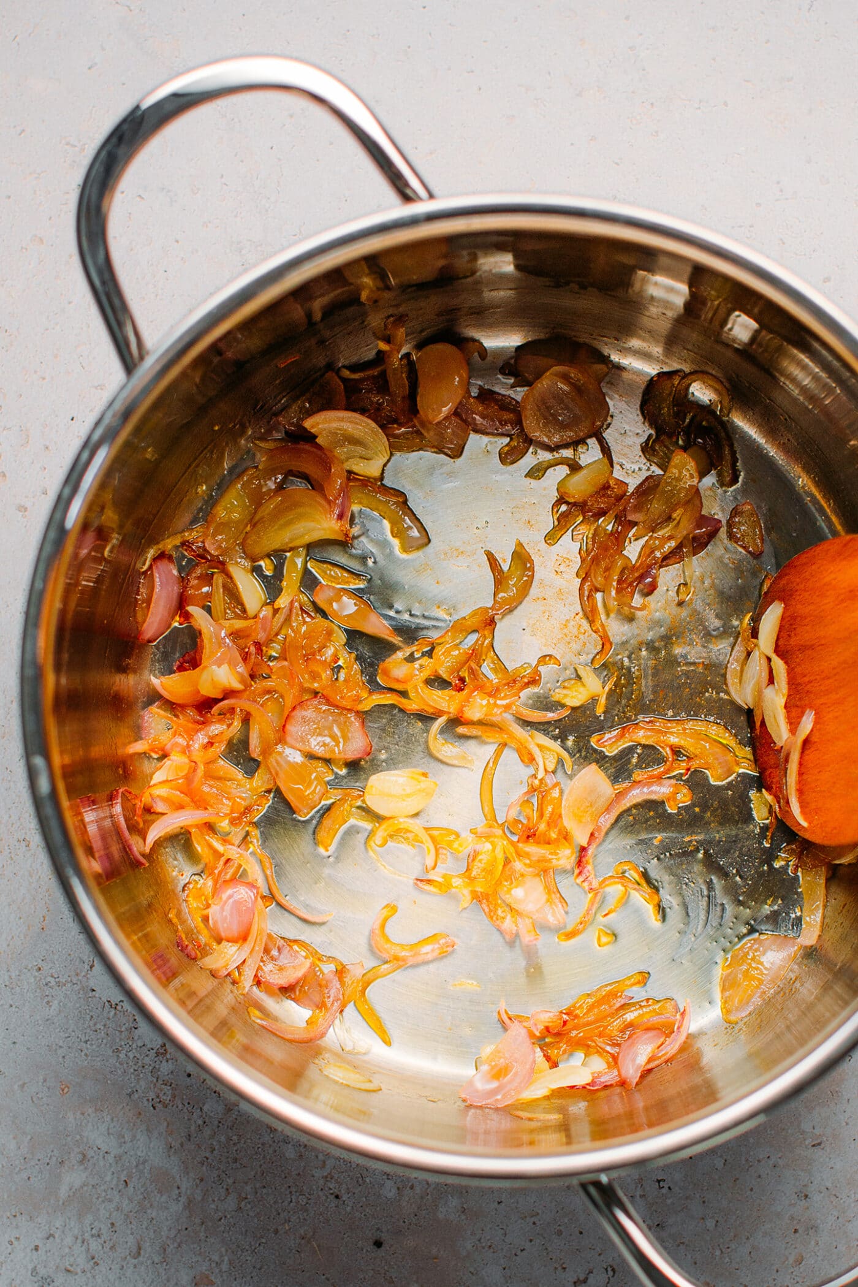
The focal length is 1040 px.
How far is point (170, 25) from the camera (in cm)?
32.0
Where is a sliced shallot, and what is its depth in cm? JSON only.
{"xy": [326, 731], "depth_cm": 30.6}
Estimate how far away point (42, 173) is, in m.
0.320
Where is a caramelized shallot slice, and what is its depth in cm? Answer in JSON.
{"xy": [794, 765], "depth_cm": 29.2}
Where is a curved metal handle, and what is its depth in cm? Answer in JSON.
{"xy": [175, 107], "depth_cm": 24.7}
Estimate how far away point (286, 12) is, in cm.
32.0
